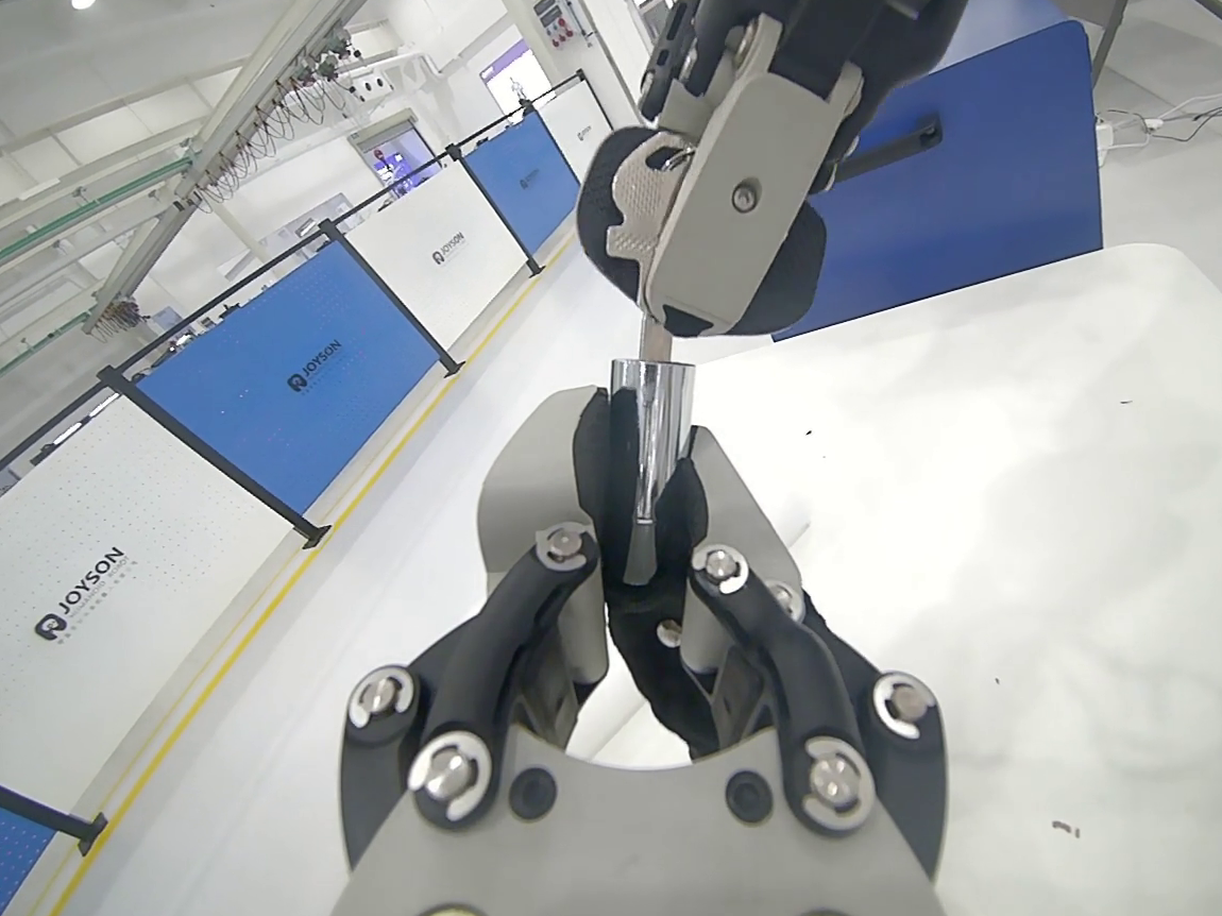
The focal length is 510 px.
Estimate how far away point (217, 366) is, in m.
2.412
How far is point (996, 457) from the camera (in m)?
0.397
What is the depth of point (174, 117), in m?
4.325
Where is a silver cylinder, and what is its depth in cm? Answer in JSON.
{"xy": [661, 387], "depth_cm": 10.6}
